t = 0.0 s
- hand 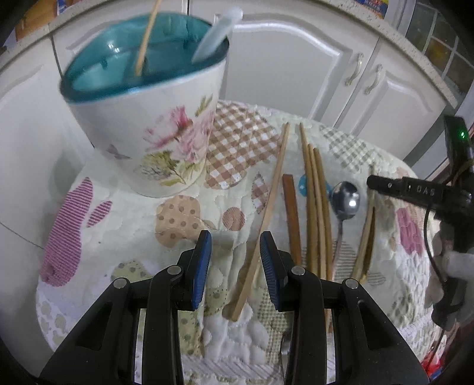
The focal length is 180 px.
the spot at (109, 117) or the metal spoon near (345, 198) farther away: The metal spoon near (345, 198).
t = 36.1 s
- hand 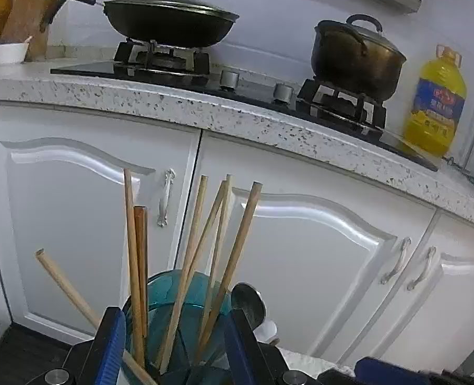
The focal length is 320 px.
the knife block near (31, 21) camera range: 68.0 centimetres.
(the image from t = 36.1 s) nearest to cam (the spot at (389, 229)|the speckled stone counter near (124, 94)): The speckled stone counter near (124, 94).
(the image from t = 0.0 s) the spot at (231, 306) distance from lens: 11.9 centimetres.
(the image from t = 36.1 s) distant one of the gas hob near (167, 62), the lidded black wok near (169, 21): The gas hob.
